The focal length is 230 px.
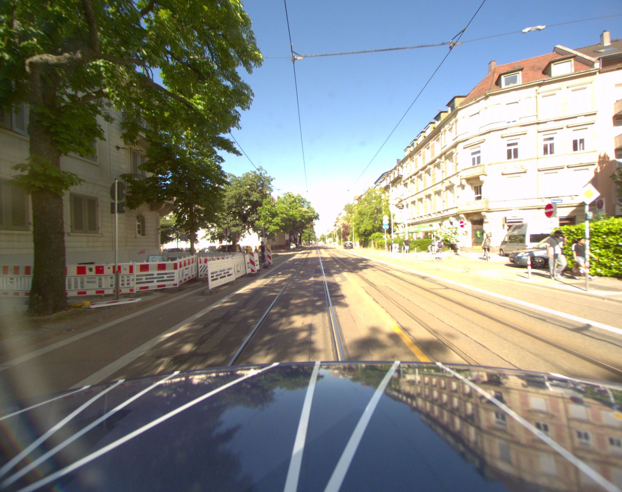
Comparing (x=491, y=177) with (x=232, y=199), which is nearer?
(x=491, y=177)

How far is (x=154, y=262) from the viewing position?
1534cm

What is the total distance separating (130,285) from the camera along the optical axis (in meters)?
8.75

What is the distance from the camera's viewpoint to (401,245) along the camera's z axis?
26.6 meters

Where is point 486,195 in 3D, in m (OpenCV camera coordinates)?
(17.52, -5.04, 22.69)

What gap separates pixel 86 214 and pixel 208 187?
17.1 ft

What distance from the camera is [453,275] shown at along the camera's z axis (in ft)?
37.4

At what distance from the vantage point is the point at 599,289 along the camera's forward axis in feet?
23.4

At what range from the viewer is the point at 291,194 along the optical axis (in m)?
50.1

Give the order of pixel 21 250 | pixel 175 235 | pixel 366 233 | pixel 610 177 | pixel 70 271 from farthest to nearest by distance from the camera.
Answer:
pixel 366 233
pixel 175 235
pixel 610 177
pixel 21 250
pixel 70 271

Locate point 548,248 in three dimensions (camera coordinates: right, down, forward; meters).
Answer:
(8.40, 0.07, 7.99)

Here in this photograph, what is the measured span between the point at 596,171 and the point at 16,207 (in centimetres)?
3688

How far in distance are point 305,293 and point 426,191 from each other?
31.7 meters

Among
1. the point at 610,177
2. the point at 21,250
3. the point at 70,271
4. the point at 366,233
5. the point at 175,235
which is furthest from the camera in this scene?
the point at 366,233

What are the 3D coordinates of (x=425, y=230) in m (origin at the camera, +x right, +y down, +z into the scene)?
(14.02, -1.89, 28.17)

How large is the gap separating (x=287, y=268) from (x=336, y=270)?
3.35 meters

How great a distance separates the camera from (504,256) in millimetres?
19575

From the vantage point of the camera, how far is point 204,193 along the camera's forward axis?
37.0 ft

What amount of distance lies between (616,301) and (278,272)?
12.7 m

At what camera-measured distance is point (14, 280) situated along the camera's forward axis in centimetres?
695

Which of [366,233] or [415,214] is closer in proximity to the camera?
[415,214]

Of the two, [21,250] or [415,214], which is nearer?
[21,250]

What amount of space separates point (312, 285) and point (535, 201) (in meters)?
24.5
